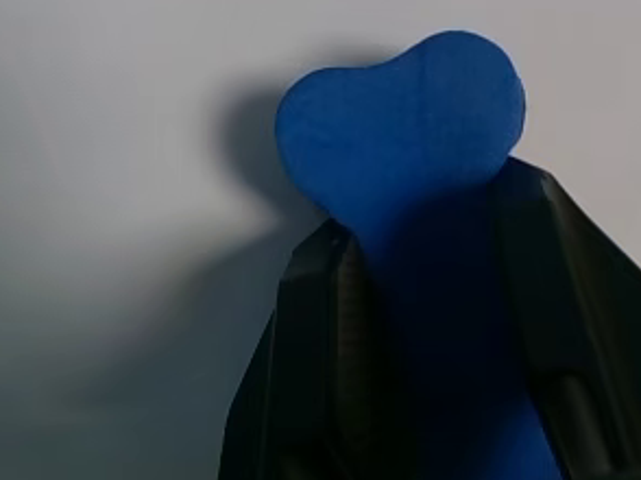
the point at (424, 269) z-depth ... 12.7 cm.
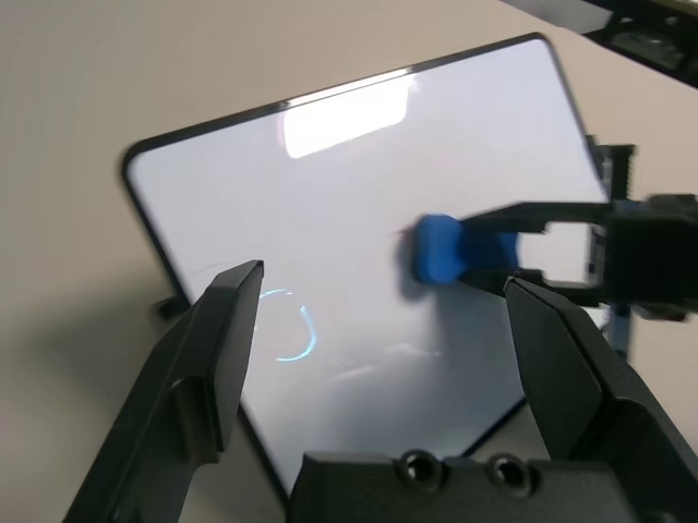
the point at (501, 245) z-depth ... 26.6 cm.
